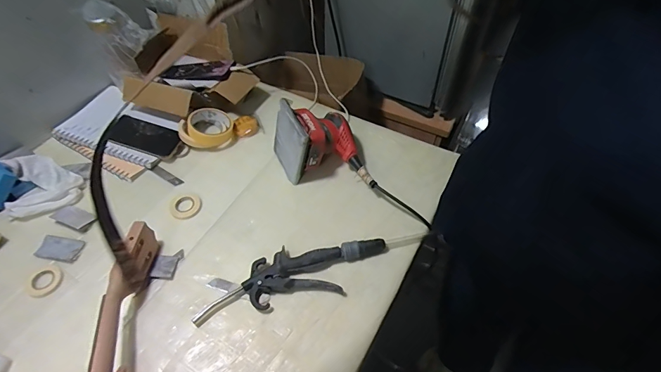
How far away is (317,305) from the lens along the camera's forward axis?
1.967ft

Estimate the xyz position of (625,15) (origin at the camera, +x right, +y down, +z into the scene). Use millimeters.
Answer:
(236, -136, 319)

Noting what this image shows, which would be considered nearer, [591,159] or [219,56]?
[591,159]

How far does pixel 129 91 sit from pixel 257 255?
564 millimetres

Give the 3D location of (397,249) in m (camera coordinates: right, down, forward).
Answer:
(0.113, 0.108, 0.660)

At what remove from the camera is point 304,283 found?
0.612 m

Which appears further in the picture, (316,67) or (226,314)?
(316,67)

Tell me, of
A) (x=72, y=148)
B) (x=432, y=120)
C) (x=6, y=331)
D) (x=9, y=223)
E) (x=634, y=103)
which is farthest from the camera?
(x=432, y=120)

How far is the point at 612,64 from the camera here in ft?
1.111

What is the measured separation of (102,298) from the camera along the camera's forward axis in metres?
0.545

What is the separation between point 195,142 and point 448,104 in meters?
0.633

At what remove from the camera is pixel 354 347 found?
56.1cm

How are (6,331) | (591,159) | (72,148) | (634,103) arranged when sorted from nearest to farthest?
(634,103), (591,159), (6,331), (72,148)

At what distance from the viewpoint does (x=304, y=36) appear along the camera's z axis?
41.60 inches

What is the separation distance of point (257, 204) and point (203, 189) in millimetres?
115

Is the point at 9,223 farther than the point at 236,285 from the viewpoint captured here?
Yes

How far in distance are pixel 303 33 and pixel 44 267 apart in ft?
2.600

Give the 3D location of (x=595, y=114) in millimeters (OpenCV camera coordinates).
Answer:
(243, -65, 363)

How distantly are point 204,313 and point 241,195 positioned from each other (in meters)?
0.230

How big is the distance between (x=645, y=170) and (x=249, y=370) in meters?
0.516

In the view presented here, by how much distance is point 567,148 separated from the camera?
0.397 m

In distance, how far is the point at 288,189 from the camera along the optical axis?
2.432 feet

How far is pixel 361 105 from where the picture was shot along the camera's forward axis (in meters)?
1.057
